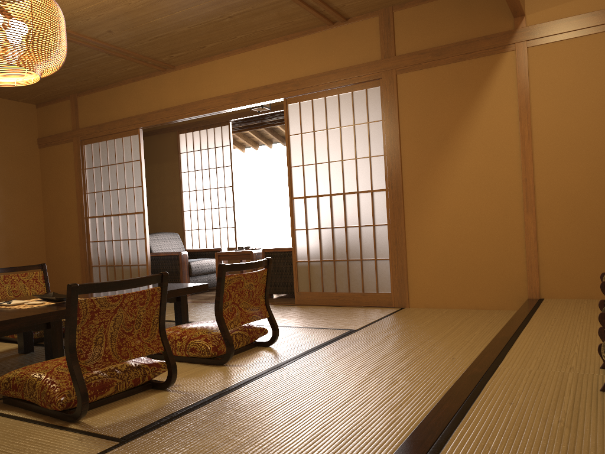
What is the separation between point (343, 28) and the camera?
4559 millimetres

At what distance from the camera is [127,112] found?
591cm

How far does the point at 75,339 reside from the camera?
6.73 ft

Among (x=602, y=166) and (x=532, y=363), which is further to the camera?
(x=602, y=166)

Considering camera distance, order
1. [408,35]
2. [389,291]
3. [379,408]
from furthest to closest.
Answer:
[389,291], [408,35], [379,408]

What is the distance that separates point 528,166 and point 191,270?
3879 mm

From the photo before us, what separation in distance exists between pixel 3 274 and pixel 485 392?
241 inches

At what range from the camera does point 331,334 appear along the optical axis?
3.45m

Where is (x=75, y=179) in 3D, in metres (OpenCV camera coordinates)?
(-2.76, -0.71, 6.39)

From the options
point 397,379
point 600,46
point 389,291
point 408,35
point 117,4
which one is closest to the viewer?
point 397,379

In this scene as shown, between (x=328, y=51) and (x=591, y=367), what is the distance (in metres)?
3.49

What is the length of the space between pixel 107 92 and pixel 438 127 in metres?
3.91

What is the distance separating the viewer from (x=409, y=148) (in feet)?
14.1

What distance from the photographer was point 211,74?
5296 mm

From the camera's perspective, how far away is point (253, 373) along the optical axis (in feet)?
8.57

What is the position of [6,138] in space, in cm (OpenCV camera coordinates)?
(-360, -120, 637)

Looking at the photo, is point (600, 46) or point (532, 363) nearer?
point (532, 363)

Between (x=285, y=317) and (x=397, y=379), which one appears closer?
(x=397, y=379)

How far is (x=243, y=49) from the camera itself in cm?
509

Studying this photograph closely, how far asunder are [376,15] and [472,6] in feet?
2.57

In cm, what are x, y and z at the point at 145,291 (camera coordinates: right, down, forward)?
(-69, 24, 229)

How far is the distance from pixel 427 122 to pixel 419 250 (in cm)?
104

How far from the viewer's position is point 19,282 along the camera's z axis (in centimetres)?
425
